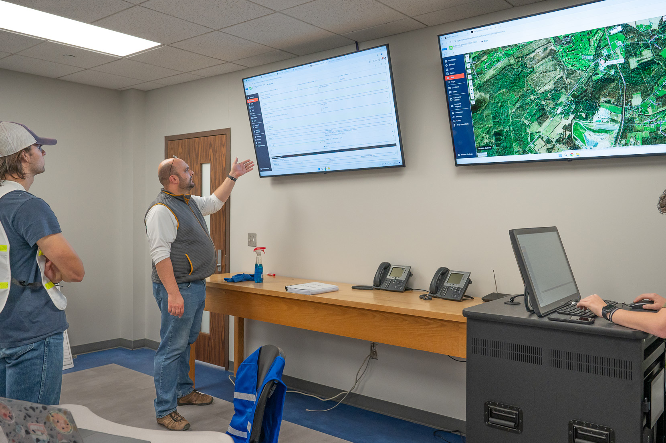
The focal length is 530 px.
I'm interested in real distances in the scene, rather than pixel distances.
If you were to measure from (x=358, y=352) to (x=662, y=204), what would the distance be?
244cm

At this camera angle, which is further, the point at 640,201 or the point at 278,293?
the point at 278,293

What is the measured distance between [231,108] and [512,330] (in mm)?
3558

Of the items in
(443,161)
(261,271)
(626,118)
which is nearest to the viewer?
(626,118)

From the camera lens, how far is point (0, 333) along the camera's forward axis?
6.47 ft

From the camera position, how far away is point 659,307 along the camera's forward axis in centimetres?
200

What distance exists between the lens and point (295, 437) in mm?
3297

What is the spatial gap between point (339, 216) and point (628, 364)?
2.55 m

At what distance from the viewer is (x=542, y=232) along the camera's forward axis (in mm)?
2222

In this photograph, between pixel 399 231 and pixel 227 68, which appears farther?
pixel 227 68

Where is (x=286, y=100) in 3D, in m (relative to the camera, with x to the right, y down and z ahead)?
(-0.35, -0.91, 3.97)

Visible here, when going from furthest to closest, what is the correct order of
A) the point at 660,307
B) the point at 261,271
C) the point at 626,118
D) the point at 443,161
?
the point at 261,271, the point at 443,161, the point at 626,118, the point at 660,307

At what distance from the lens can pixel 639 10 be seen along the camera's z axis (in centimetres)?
246

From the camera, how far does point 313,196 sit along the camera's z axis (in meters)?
4.19

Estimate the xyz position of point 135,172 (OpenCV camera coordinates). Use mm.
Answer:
(-2078, -513, 5637)

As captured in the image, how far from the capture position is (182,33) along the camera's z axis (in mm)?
3719

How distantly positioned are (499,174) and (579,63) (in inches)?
30.8

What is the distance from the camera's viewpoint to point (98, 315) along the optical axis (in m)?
5.51

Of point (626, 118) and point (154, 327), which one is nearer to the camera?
point (626, 118)

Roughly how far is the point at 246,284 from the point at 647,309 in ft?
8.95

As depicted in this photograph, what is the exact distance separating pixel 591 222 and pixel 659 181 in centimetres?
40

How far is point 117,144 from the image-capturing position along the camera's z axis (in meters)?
5.68

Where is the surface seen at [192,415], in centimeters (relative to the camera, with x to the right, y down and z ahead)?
(-97, 135, 370)
